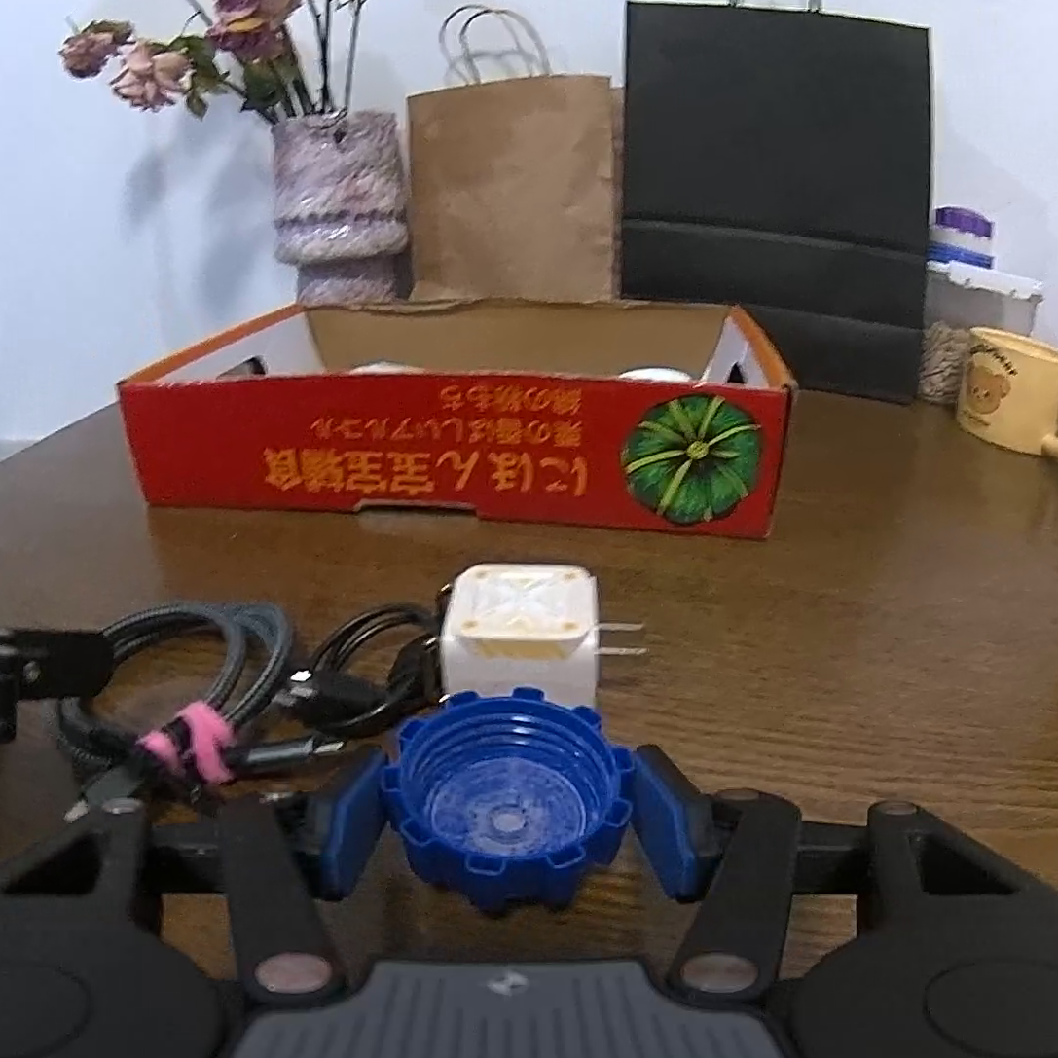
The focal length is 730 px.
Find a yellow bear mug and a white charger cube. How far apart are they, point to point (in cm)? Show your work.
Yellow bear mug: at (1015, 404), depth ≈ 42.0 cm
White charger cube: at (521, 633), depth ≈ 19.9 cm
Offset in the image plane ≈ 39.2 cm
Depth offset = 42.0 - 19.9 = 22.1 cm
Straight-line distance = √(offset in the image plane² + depth offset²) = √(39.2² + 22.1²) = 45.0 cm
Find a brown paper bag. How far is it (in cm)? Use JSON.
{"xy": [514, 190], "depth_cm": 58.5}
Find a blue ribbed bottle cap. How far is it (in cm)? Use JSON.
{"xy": [506, 808], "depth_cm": 13.8}
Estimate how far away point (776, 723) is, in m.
0.211
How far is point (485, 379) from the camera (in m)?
0.292
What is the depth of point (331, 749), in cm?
19.7
